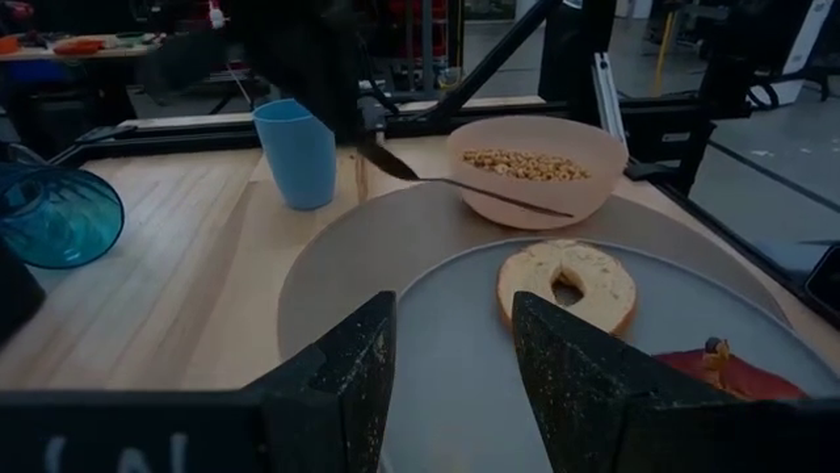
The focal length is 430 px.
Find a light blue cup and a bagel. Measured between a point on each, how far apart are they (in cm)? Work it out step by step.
Light blue cup: pixel (295, 138), depth ≈ 40.3 cm
Bagel: pixel (565, 262), depth ≈ 32.6 cm
Gap in the image plane ≈ 25.6 cm
Depth gap = 40.3 − 32.6 = 7.7 cm
Total distance = √(gap in the image plane² + depth gap²) = √(25.6² + 7.7²) = 26.7 cm
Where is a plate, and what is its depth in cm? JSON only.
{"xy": [462, 428], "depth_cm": 23.2}
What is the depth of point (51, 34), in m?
2.554
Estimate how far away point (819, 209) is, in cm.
212.7
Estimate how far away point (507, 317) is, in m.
0.288
